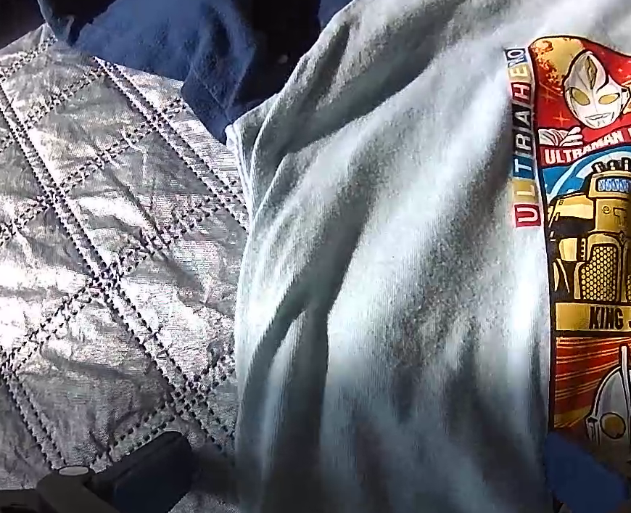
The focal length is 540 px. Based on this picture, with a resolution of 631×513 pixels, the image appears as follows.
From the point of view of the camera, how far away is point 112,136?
20.7 centimetres

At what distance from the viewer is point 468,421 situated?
0.472ft

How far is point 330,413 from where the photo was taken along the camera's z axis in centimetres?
15.0

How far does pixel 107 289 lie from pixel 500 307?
0.128m

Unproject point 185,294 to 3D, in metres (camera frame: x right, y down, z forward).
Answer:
(-0.042, 0.012, 0.172)

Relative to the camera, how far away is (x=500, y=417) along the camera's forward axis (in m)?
0.144

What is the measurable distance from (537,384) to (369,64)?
130 mm

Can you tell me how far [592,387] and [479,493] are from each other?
0.047m

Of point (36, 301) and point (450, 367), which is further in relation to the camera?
point (36, 301)

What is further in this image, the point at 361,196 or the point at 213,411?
the point at 361,196

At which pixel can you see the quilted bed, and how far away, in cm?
(28, 268), 18.2 cm

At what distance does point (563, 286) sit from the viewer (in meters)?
0.155

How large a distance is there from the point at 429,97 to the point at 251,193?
7.5 centimetres

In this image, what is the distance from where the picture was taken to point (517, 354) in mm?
151

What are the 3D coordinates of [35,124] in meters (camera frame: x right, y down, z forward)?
(-0.126, -0.061, 0.216)

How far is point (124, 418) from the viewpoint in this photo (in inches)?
6.13

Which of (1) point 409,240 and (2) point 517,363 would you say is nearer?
(2) point 517,363

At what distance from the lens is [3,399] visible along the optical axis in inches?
6.42
